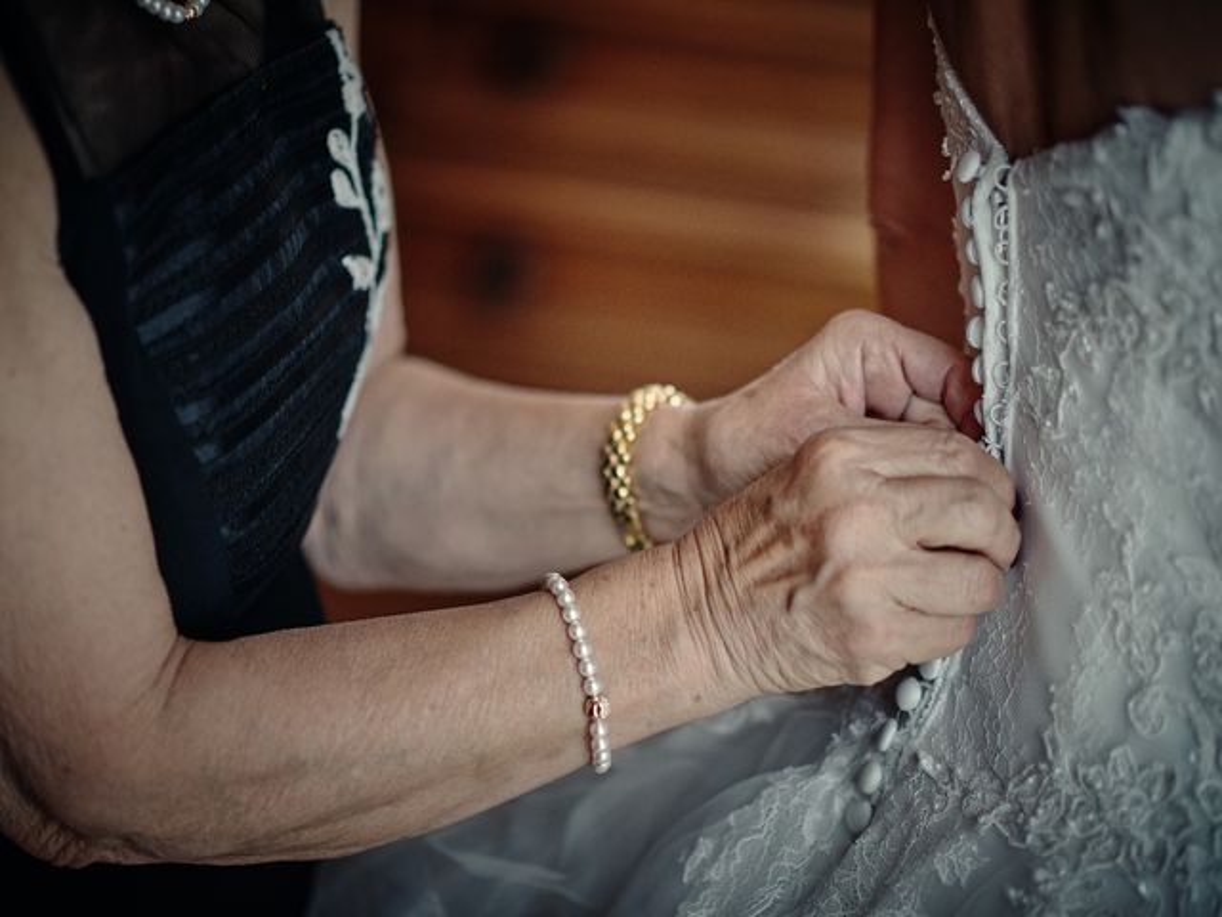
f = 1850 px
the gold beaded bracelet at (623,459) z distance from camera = 71 cm
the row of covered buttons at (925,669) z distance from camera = 61 cm
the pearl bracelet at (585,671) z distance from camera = 58 cm
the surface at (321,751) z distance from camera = 57 cm
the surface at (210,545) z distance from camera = 61 cm
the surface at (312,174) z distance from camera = 64 cm
